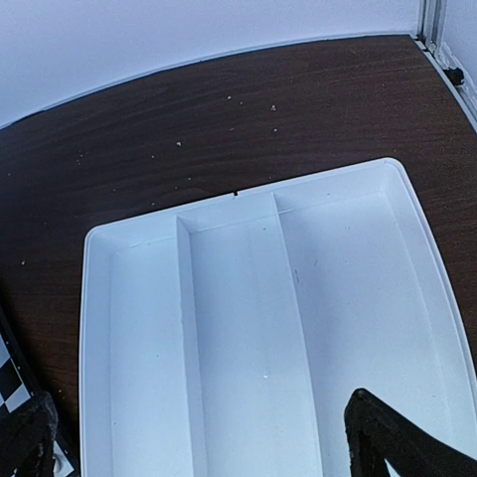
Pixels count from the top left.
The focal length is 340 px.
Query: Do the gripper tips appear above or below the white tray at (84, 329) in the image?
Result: The gripper tips appear below the white tray at (84, 329) in the image.
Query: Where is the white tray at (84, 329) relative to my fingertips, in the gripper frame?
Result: The gripper should go 88 millimetres left, 78 millimetres down and 133 millimetres forward.
